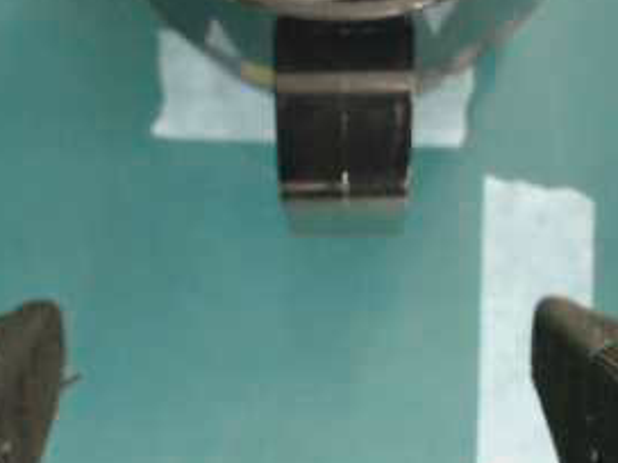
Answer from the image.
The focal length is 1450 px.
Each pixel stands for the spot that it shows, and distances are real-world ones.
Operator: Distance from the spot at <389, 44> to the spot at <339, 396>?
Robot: 0.075 m
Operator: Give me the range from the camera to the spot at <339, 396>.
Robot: Its depth is about 0.231 m.
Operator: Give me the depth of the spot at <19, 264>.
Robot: Close to 0.237 m.
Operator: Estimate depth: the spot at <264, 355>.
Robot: Estimated at 0.232 m.
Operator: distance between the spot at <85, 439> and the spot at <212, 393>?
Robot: My estimate is 0.022 m.
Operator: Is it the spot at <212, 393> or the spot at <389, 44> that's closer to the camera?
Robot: That would be the spot at <389, 44>.
